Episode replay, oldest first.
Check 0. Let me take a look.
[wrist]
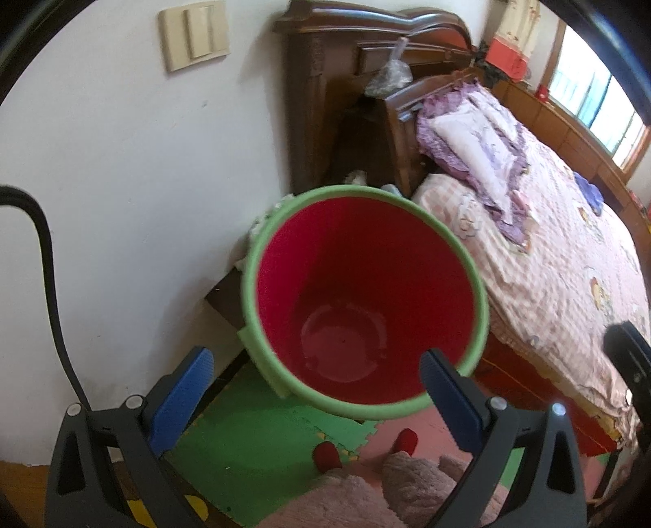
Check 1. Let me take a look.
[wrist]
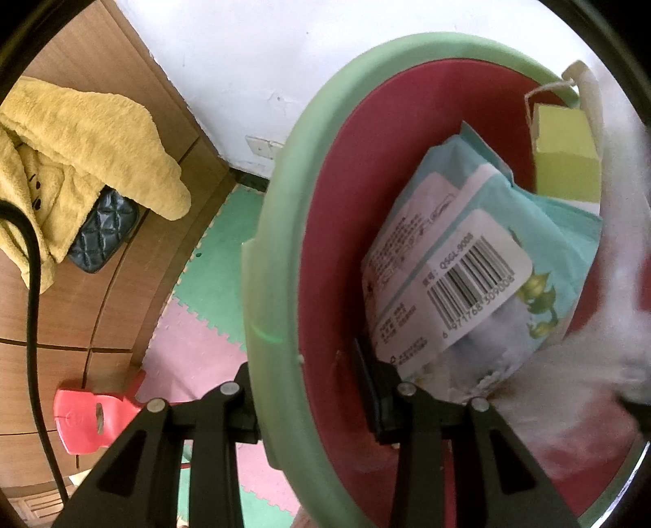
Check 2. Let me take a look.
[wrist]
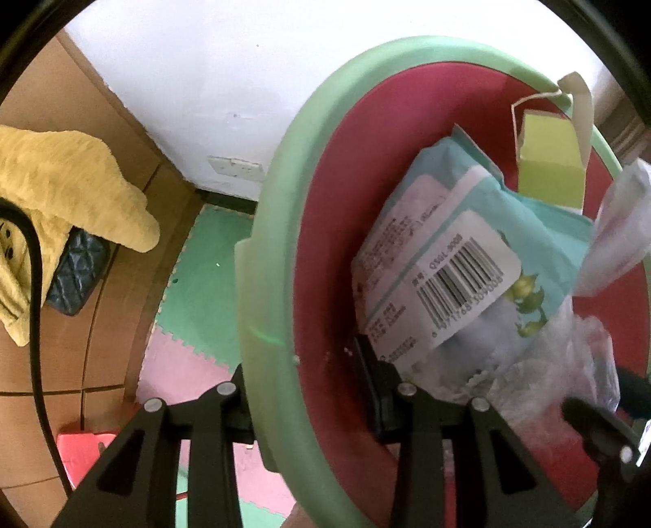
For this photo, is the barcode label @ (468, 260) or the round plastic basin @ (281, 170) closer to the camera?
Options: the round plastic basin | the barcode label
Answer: the round plastic basin
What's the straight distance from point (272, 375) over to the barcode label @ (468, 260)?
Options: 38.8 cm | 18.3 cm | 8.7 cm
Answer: 8.7 cm
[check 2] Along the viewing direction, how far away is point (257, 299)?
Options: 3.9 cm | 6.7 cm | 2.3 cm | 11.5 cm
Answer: 6.7 cm
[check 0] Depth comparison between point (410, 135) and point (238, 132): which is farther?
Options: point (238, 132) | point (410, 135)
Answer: point (410, 135)
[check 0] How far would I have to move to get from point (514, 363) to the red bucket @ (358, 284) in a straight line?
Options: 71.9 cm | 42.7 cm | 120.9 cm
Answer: 71.9 cm
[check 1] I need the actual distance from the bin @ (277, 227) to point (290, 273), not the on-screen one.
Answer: 1.3 cm
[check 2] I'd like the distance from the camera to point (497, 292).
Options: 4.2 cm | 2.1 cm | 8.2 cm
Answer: 8.2 cm
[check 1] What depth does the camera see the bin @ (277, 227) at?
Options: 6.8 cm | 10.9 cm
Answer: 6.8 cm
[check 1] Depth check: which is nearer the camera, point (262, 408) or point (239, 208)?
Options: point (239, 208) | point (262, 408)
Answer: point (262, 408)
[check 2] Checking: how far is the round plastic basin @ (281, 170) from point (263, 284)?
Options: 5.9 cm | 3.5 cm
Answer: 3.5 cm
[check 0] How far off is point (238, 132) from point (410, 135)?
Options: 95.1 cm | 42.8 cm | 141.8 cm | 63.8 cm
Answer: 42.8 cm
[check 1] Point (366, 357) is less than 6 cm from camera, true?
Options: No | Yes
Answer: No
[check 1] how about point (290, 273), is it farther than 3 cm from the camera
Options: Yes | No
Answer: Yes
